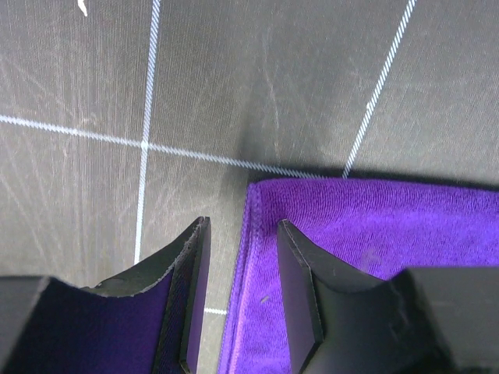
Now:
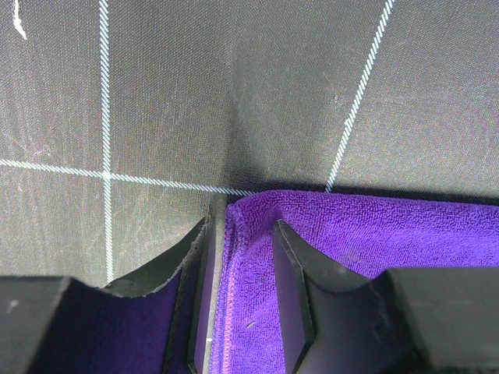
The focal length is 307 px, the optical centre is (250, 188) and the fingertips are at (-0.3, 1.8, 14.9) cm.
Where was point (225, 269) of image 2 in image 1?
[243, 243]
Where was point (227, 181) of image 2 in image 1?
[255, 156]
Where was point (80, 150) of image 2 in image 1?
[123, 120]
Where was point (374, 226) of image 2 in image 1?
[389, 209]
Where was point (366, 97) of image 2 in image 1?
[387, 83]
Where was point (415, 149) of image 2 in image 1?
[431, 134]
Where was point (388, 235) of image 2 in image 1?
[400, 218]
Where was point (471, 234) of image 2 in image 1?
[478, 218]
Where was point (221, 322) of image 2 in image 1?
[236, 296]
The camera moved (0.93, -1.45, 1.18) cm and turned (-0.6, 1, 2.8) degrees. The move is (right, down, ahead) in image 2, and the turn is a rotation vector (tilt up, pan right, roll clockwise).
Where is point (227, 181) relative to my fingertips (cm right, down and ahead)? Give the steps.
Match in image 1: (255, 156)
Lens distortion: small
With the camera's turn undone = (255, 156) rotated by (0.6, -1, -2.8) degrees = (248, 153)
Parallax in y = 153 − 181 = -28 px
Pixels from centre = 153 − 188 = -35 px
Depth = (focal length × move down − pixels from centre × move ahead) / parallax = (307 × (-1.45) − (-35) × 1.18) / (-28) = (-445.15 − (-41.3)) / (-28) = -403.85 / (-28) = 14.4 cm
Right of the camera = (x − centre x) × depth / focal length = (227 − 250) × 14.4 / 307 = -1.1 cm
Down from the camera = (y − centre y) × depth / focal length = (181 − 188) × 14.4 / 307 = -0.3 cm
From the fingertips = (right, down, depth) − fingertips = (-1.1, -0.3, 14.4) − (-0.3, 1.8, 14.9) = (-0.8, -2.1, -0.5) cm
Between the fingers? maybe
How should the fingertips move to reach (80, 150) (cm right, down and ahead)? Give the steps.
Match in image 1: (123, 120)
Lens distortion: small
With the camera's turn undone = (123, 120) rotated by (0.6, -1, -2.8) degrees = (113, 123)
Parallax in x = 113 − 80 = 33 px
Pixels from centre = 113 − 250 = -137 px
Depth = (focal length × move right − pixels from centre × move ahead) / parallax = (307 × 0.93 − (-137) × 1.18) / 33 = (285.51 − (-161.66)) / 33 = 447.17 / 33 = 13.6 cm
Right of the camera = (x − centre x) × depth / focal length = (80 − 250) × 13.6 / 307 = -7.5 cm
Down from the camera = (y − centre y) × depth / focal length = (150 − 188) × 13.6 / 307 = -1.7 cm
From the fingertips = (right, down, depth) − fingertips = (-7.5, -1.7, 13.6) − (-0.3, 1.8, 14.9) = (-7.2, -3.5, -1.3) cm
Between the fingers? no
